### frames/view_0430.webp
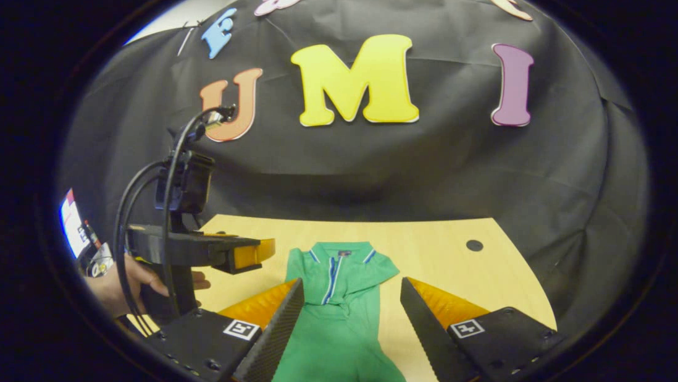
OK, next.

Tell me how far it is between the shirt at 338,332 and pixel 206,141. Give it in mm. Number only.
843

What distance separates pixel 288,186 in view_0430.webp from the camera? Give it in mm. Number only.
680

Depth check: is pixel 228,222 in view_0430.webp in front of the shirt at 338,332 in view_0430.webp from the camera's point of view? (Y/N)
N.

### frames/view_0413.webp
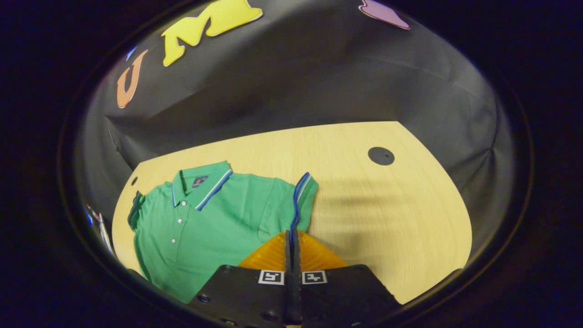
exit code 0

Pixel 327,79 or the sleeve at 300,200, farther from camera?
pixel 327,79

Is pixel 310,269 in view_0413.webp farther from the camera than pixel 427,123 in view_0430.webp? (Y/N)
N.

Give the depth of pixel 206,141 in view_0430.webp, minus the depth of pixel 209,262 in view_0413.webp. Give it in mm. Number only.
518

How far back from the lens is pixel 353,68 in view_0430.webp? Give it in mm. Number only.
439

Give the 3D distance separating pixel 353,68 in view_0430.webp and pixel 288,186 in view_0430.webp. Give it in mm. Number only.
485

